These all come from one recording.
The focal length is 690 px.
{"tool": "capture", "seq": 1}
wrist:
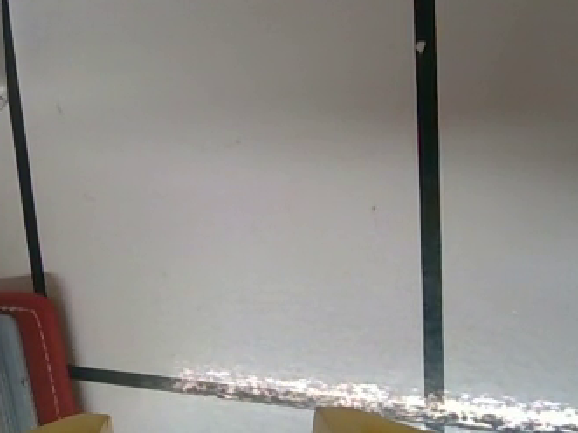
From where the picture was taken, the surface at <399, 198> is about 0.145 m away.
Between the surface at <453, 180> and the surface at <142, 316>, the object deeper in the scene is the surface at <142, 316>.
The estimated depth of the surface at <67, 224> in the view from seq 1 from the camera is 0.170 m.
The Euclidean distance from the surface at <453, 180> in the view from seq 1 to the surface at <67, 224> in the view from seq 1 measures 0.093 m.
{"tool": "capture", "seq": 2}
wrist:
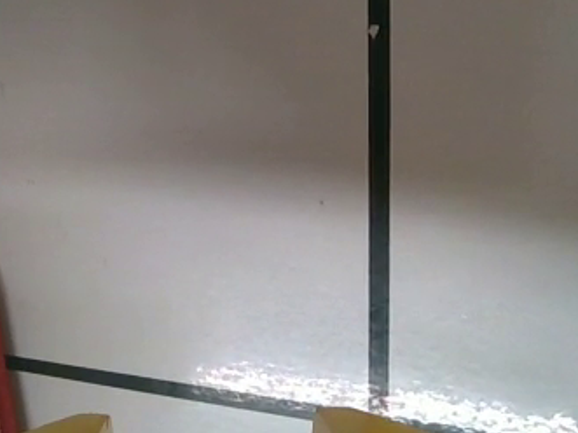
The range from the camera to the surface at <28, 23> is 0.147 m.
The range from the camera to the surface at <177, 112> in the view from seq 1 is 0.155 m.
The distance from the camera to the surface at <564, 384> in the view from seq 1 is 0.145 m.
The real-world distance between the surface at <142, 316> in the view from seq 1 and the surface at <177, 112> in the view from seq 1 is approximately 0.052 m.
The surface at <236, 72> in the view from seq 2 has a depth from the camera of 0.136 m.
